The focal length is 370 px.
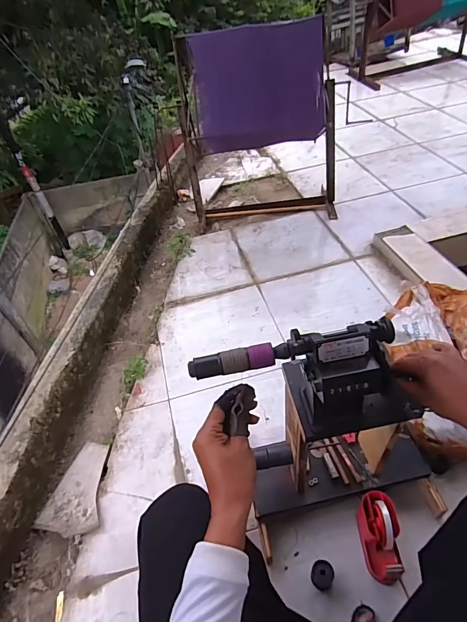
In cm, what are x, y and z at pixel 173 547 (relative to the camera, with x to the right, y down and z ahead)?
(-9.8, 38.6, 61.0)

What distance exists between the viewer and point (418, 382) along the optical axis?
54.7cm

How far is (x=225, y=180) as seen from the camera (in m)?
2.03

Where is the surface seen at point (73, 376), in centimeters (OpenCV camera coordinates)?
(-48.3, 19.9, 113.0)

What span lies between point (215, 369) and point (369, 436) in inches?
21.65

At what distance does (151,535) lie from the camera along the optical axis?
615mm

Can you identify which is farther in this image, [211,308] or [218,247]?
[218,247]

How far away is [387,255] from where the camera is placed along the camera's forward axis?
144.3 centimetres

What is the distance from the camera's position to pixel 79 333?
3.909 feet

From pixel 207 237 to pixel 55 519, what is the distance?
1.19 metres

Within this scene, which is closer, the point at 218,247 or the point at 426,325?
the point at 426,325

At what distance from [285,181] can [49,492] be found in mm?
1717

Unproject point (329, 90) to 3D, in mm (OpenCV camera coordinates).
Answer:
(355, -819, 1390)

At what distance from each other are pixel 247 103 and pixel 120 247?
2.414ft

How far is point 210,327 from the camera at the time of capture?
1.31 m

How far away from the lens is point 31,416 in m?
0.99

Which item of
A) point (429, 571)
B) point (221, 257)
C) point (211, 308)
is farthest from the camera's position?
point (221, 257)

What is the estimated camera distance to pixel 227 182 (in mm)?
2023

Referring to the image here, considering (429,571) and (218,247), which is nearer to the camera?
(429,571)

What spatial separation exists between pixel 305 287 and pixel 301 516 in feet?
2.63

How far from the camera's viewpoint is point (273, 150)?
2.26 m

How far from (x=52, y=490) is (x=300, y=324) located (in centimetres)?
87.9

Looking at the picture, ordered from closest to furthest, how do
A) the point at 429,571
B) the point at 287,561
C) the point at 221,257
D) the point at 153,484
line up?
the point at 429,571 < the point at 287,561 < the point at 153,484 < the point at 221,257
